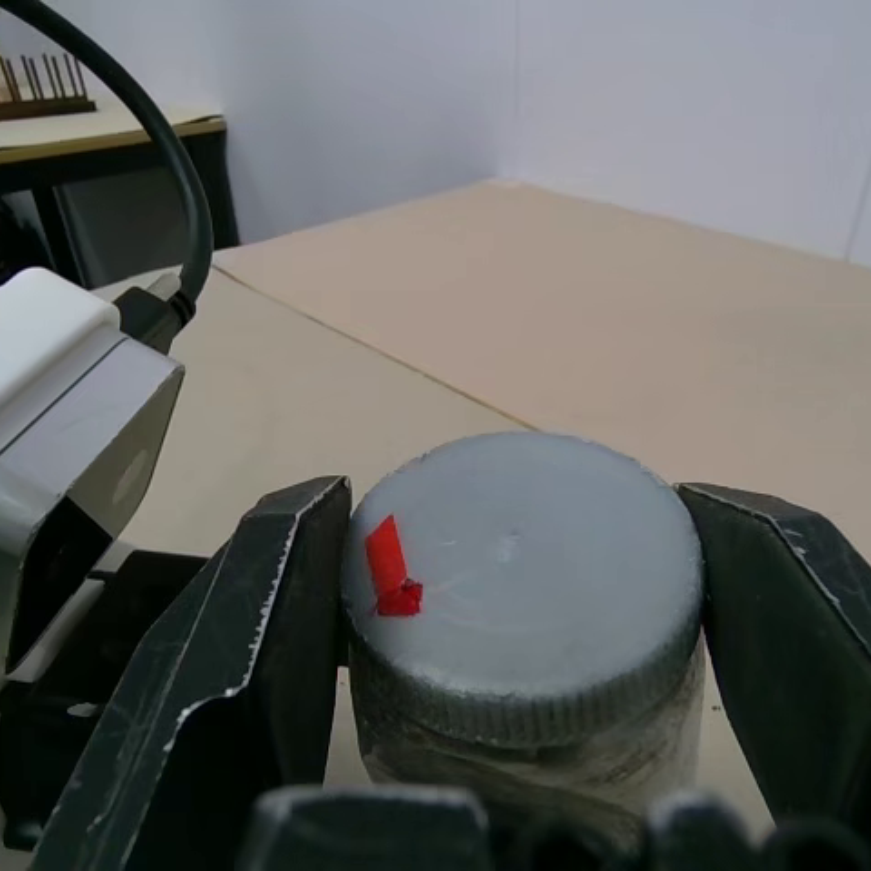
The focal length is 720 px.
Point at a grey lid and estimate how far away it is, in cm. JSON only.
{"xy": [552, 554], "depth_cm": 8.8}
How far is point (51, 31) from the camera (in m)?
0.145
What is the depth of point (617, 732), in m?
0.079
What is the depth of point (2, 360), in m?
0.094
